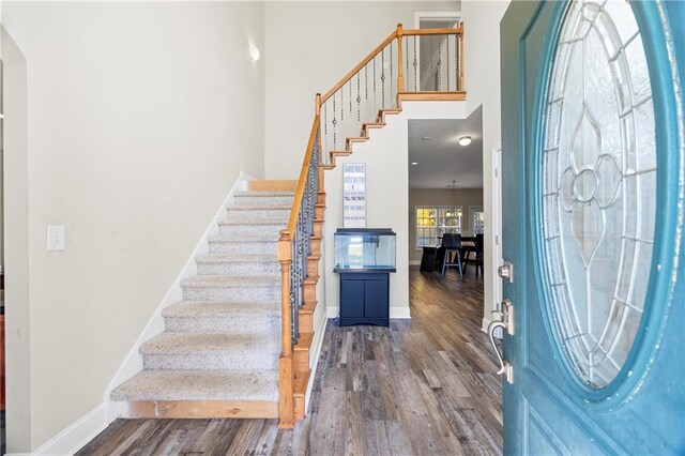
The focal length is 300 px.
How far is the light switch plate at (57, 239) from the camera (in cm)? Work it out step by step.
Opposite edges: (56, 225), (56, 251)
Real size ~ 13.3 cm
Apparent size = 251 - 225 = 26 px
Distance = focal length * real size / apparent size = 300 * 13.3 / 26 = 153.5 cm
